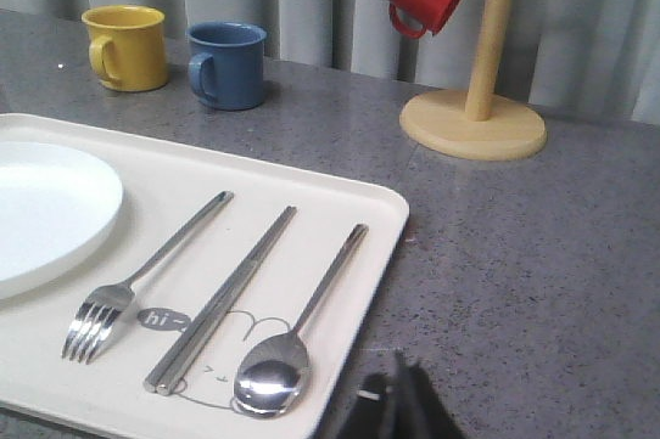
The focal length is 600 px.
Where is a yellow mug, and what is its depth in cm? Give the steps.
Position in the image: (128, 61)
Opposite edges: (122, 5), (128, 90)
Size in the image = √((128 − 122)² + (90 − 5)²) = 85 px
Real size ≈ 9.2 cm
Depth = focal length × real size / size in the image = 600 × 9.2 / 85 = 64.9 cm
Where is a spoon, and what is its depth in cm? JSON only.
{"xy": [274, 371], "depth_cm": 31.4}
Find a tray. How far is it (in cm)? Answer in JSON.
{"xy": [196, 426], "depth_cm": 29.5}
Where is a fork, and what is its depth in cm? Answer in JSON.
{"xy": [95, 316], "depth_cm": 33.4}
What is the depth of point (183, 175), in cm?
48.4
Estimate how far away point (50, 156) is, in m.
0.464
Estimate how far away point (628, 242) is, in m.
0.464
